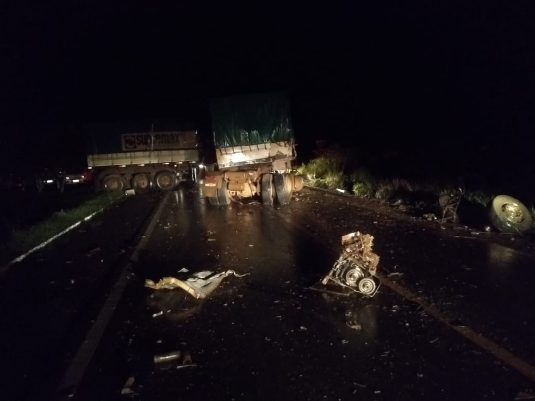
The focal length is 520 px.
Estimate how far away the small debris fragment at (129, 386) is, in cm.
490.2
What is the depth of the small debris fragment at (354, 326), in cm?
615.2
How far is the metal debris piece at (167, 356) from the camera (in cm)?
550.0
